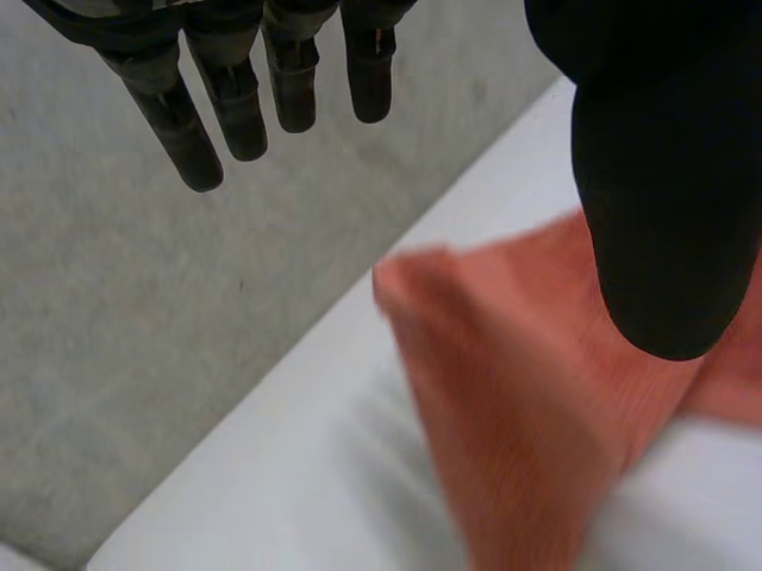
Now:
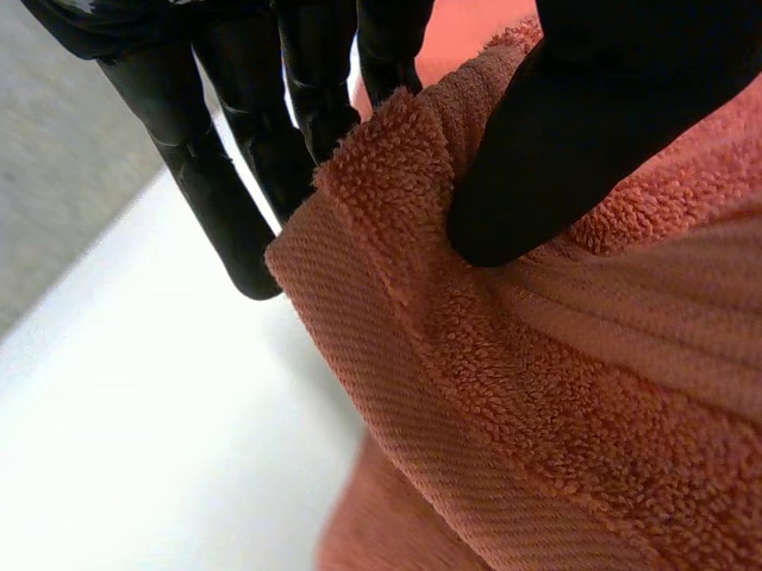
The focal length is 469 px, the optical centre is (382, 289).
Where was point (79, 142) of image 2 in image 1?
[297, 256]
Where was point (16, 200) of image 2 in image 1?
[244, 304]
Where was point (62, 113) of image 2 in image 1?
[288, 233]
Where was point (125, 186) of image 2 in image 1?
[327, 294]
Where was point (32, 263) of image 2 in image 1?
[247, 359]
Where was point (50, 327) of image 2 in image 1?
[264, 422]
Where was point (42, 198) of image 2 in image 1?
[263, 303]
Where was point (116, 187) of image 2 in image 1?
[319, 294]
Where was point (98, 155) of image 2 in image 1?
[309, 267]
